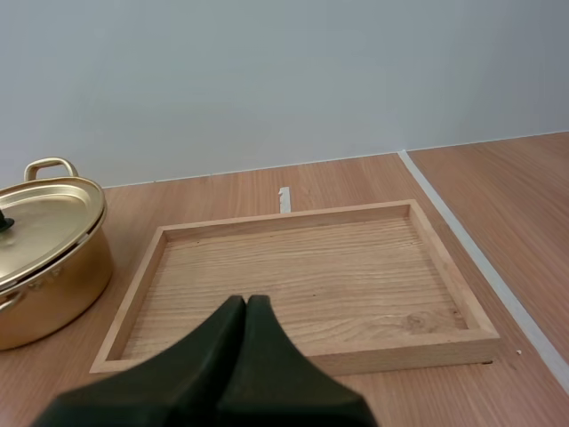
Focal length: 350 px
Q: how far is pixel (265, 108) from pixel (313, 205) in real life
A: 13.9 cm.
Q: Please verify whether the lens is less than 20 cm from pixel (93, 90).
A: Nope.
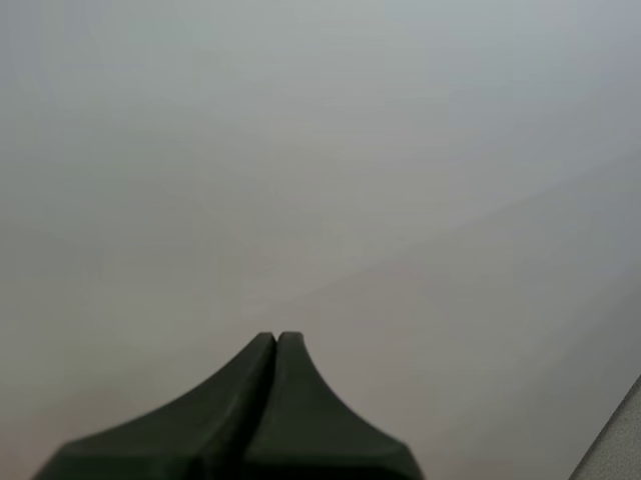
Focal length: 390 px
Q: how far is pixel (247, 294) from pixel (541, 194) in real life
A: 28.5 cm.
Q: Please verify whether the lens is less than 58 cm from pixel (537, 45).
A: Yep.
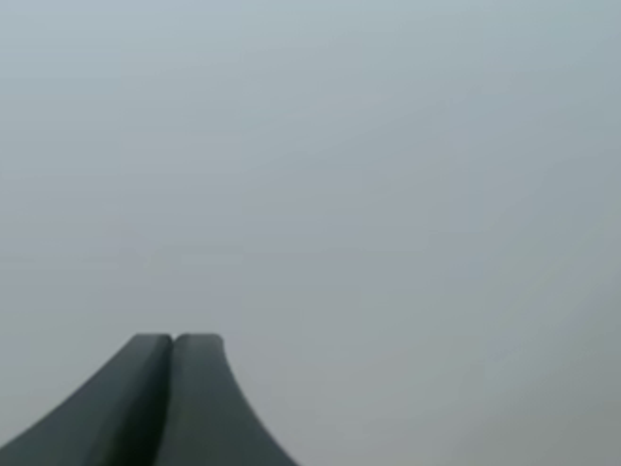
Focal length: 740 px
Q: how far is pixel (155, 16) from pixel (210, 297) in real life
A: 17.9 cm.
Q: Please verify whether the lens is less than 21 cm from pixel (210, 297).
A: Nope.
